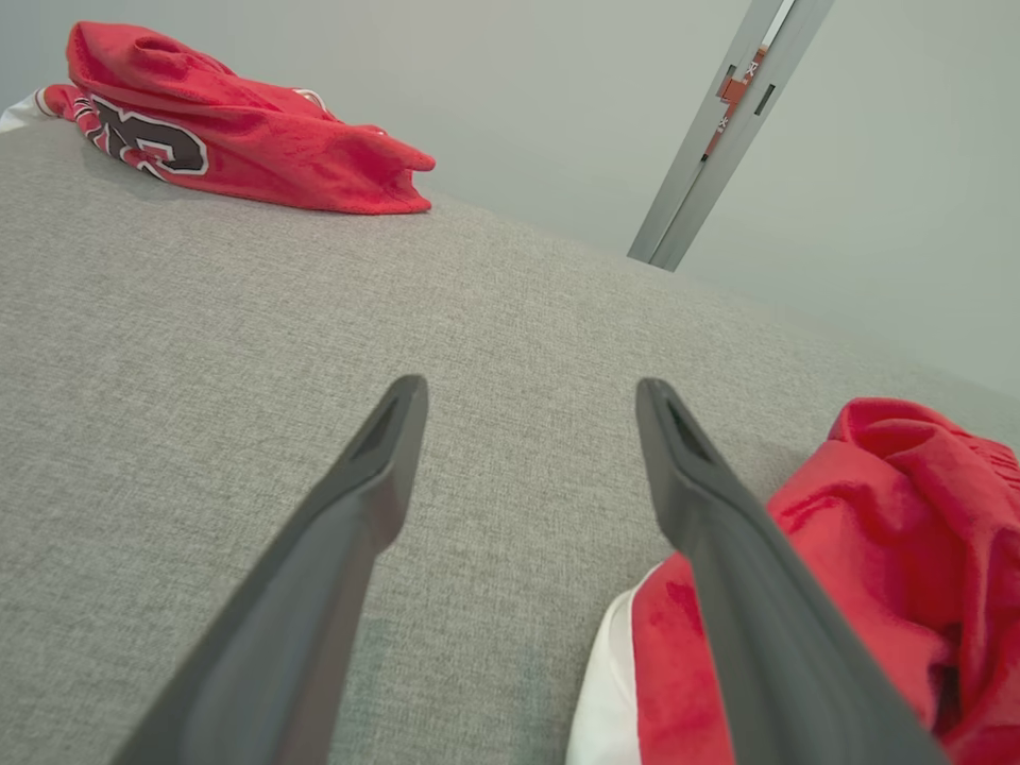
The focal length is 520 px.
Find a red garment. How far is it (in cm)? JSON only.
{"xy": [234, 136], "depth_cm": 26.7}
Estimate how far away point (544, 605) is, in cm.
16.8
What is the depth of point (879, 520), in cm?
18.4
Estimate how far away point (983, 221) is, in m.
0.65
